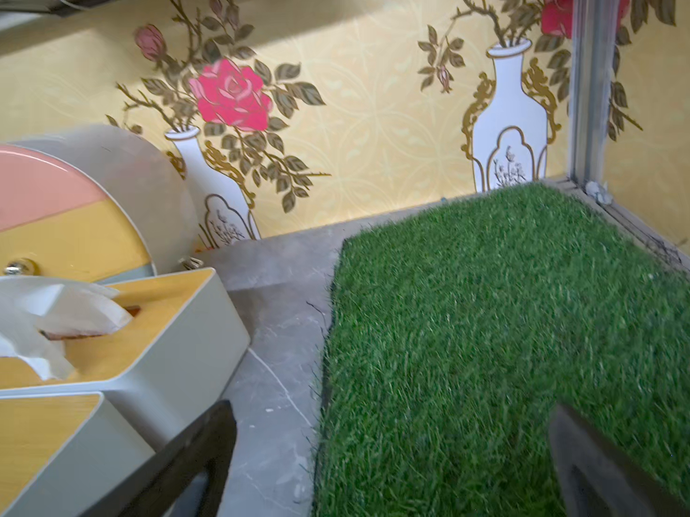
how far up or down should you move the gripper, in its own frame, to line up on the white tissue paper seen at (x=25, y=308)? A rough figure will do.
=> down 0.06 meters
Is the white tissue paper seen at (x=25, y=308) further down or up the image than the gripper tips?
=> up
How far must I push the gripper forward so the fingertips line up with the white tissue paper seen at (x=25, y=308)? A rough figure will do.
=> 0.12 meters
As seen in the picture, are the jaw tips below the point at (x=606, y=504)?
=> no
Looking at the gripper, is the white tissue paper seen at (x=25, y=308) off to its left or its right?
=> left
